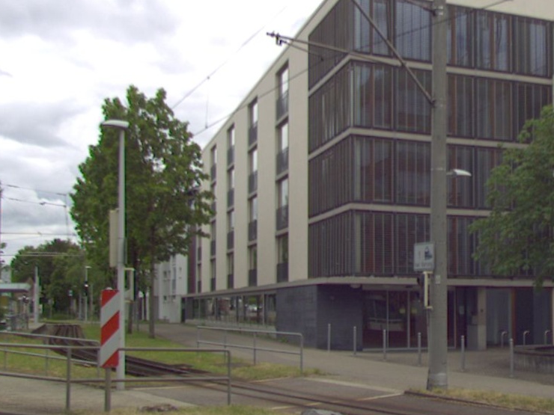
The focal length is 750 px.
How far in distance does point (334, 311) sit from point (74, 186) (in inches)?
1205

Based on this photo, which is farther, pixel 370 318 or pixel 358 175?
pixel 370 318

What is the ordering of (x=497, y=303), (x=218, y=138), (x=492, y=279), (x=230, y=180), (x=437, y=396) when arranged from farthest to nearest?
(x=218, y=138)
(x=230, y=180)
(x=497, y=303)
(x=492, y=279)
(x=437, y=396)

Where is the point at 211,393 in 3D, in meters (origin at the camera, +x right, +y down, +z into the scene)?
(-1.13, 3.15, 13.02)

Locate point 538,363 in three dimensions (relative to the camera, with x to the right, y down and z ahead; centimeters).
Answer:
(670, 388, 1825)

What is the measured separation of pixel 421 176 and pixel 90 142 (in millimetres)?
18939

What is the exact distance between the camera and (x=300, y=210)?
110 feet

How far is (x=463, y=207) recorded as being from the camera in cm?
2842

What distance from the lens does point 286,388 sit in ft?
45.4

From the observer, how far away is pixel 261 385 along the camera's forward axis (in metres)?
14.4

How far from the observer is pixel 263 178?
40.6 meters

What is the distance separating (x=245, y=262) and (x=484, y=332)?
19.6 meters

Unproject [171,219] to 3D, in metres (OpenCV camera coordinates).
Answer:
(-4.59, 0.57, 34.33)

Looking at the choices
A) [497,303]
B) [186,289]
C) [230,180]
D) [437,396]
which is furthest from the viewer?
[186,289]

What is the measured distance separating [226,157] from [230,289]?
1250 cm

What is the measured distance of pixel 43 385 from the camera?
1420 cm

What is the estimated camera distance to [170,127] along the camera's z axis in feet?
110

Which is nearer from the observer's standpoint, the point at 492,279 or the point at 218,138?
the point at 492,279

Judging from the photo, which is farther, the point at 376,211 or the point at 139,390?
the point at 376,211

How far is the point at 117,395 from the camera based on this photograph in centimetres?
1243

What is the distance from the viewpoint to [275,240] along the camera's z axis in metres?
37.8

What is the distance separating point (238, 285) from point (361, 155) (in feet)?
66.3

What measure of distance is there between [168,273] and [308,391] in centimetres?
6052
